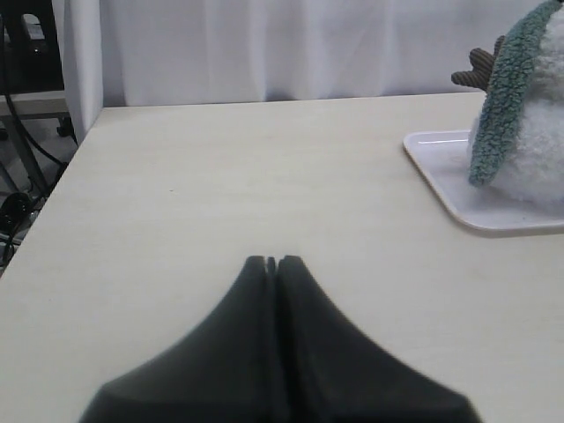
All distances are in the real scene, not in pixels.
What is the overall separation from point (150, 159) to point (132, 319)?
0.710 feet

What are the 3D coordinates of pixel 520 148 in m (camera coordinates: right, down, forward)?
(0.189, -0.034, 0.347)

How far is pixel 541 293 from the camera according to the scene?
31.6cm

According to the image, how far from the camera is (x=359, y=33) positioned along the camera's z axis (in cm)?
56.4

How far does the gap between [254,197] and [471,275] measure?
19.8 centimetres

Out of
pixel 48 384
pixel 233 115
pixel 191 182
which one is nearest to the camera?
pixel 48 384

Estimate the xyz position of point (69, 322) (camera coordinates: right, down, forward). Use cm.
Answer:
(-14.4, 8.8, 29.7)

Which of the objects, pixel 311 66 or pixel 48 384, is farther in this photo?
pixel 311 66

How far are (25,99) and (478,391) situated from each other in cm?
66.8

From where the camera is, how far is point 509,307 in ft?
1.003

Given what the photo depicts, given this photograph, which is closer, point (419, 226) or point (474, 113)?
point (419, 226)

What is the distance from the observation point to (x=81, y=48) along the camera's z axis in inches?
20.32

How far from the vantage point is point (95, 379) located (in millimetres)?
263

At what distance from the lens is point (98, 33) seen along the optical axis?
0.526 m

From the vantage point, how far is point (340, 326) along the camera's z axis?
82mm

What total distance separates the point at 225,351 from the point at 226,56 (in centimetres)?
53.7

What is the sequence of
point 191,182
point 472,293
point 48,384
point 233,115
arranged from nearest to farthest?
point 48,384, point 472,293, point 191,182, point 233,115

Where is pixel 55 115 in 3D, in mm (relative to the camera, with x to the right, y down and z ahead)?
(-336, -114, 652)

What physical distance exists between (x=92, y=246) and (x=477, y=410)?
0.978 ft

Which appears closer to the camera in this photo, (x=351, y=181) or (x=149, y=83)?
(x=351, y=181)

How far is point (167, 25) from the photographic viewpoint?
1.759 feet

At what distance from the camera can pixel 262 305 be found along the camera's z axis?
8.8 centimetres

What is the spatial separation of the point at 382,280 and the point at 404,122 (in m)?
0.282
